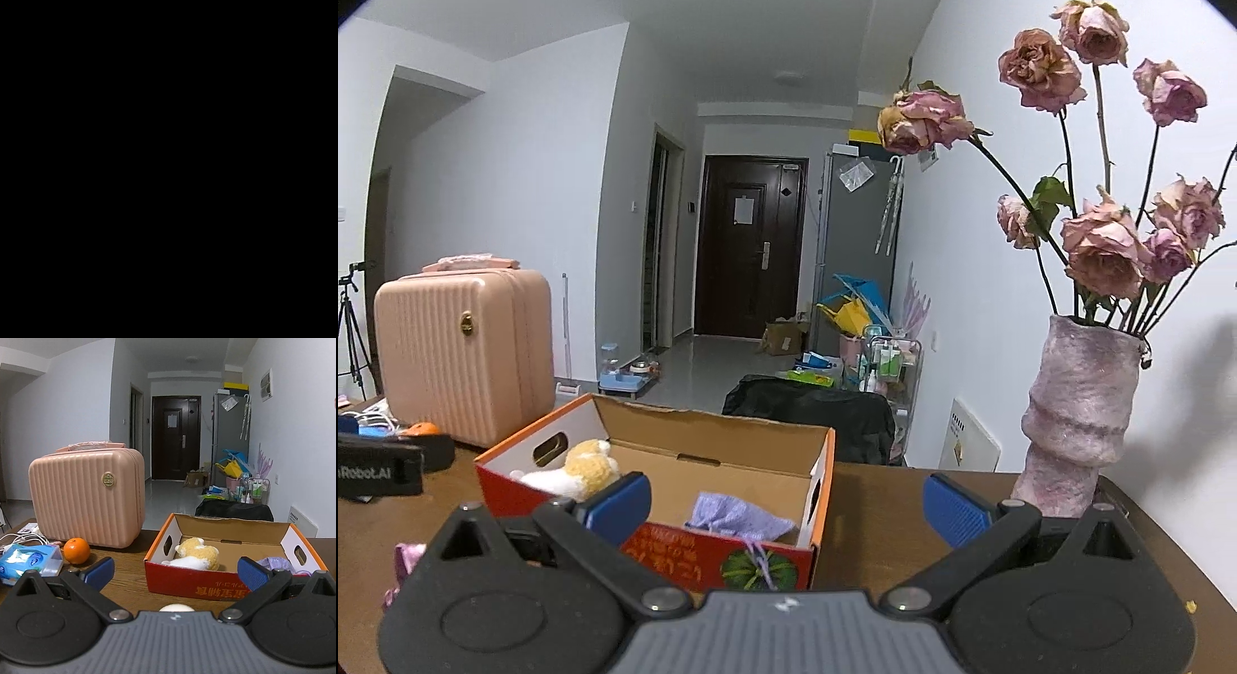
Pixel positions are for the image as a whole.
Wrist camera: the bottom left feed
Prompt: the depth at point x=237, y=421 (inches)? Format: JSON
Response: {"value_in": 103.3}

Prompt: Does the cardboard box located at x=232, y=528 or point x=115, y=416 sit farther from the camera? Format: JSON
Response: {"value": "point x=115, y=416"}

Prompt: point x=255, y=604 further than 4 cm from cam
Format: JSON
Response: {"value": true}

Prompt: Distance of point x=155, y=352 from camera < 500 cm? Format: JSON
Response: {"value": true}

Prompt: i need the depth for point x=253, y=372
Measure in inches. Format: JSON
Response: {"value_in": 84.0}

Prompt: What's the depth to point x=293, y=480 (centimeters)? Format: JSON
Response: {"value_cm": 129.9}

